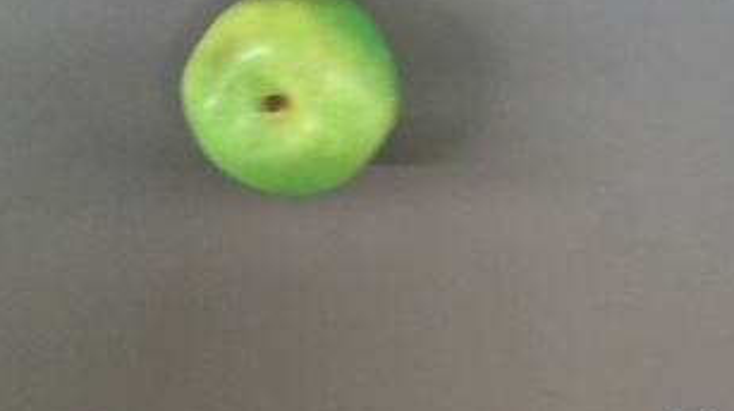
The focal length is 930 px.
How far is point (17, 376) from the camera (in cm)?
45.1
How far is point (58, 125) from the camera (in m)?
0.415
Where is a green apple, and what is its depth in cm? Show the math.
Position in the image: (290, 82)
Edge pixels: (182, 90), (398, 90)
Span in pixels = 398 - 182 = 216 px
Real span ≈ 8.2 cm
Distance = focal length · real span / span in pixels = 930 · 8.2 / 216 = 35.3 cm
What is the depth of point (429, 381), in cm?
44.1
